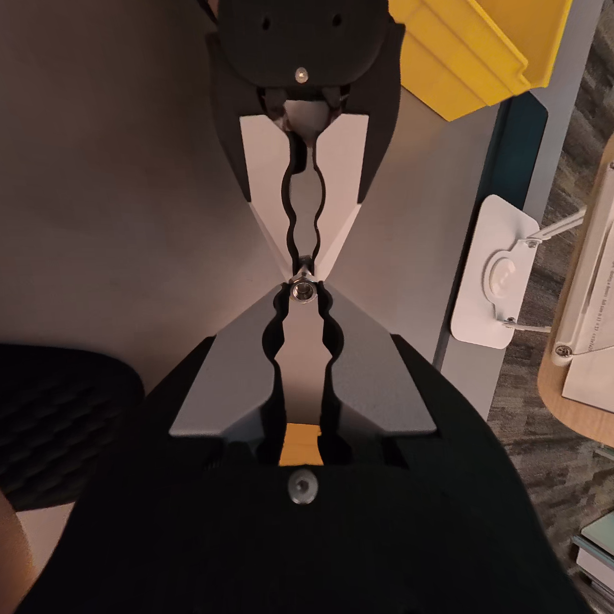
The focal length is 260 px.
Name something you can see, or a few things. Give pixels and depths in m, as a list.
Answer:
- bolt (305,264): 0.171 m
- wooden board (551,382): 0.273 m
- nut (301,292): 0.153 m

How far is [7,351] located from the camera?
18.8cm

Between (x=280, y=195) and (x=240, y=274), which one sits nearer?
(x=280, y=195)

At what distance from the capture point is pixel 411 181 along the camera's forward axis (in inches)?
12.89

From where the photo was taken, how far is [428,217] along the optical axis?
34.7cm

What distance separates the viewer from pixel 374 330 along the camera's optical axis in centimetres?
9.8

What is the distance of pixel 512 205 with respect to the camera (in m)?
0.408

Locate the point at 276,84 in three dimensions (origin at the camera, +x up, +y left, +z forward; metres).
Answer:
(0.103, 0.014, 0.119)

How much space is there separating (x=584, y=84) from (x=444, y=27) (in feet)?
8.493

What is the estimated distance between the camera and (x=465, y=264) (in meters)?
0.388

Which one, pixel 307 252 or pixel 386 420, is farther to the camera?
pixel 307 252

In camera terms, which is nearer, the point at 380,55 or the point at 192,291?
the point at 380,55

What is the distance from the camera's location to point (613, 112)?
1912mm

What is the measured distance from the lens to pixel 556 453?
2.249 m

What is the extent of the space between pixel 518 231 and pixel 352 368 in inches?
19.69

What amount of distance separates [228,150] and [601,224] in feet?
1.153

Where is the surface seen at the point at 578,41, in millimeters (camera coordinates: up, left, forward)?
(437, -446, 424)

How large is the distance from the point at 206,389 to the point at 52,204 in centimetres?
22.7
